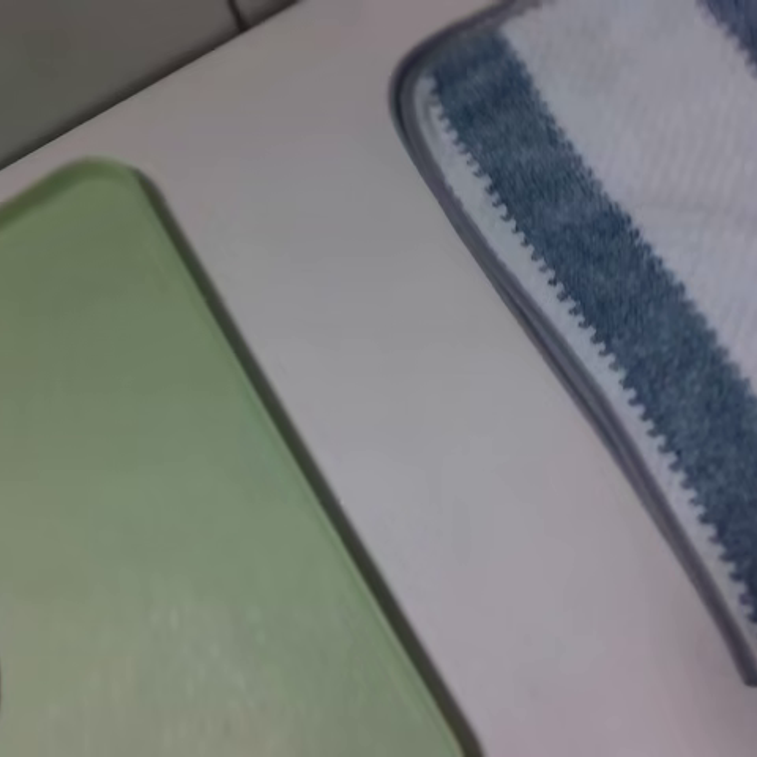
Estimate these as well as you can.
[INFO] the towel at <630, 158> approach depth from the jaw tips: 35.4 centimeters
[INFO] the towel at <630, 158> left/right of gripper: right
